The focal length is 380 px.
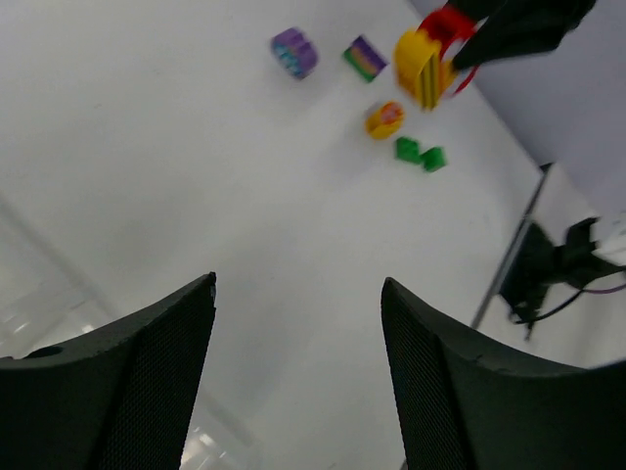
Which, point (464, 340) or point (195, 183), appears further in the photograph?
point (195, 183)

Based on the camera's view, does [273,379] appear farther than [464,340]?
Yes

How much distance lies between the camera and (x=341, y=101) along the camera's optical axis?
0.58m

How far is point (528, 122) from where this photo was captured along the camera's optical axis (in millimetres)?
791

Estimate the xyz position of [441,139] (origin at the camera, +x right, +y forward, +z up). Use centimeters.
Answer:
(22.9, 67.3, 17.2)

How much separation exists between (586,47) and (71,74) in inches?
30.98

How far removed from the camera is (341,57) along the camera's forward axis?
1.996 feet

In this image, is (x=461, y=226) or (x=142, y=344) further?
(x=461, y=226)

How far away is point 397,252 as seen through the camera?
55.9 cm

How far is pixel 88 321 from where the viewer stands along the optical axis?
1.165ft

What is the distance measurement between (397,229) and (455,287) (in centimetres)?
13.4

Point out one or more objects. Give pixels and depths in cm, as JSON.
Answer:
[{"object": "purple legos", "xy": [293, 51], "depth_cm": 51.8}]

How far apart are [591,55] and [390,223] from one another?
0.48m

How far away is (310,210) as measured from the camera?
0.51 meters

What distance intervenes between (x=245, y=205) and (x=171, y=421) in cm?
37.2

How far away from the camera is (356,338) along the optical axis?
48.9 centimetres

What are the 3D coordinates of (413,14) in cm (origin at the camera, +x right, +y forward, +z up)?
(19.6, 73.2, 43.1)

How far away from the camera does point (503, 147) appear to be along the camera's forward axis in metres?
0.76
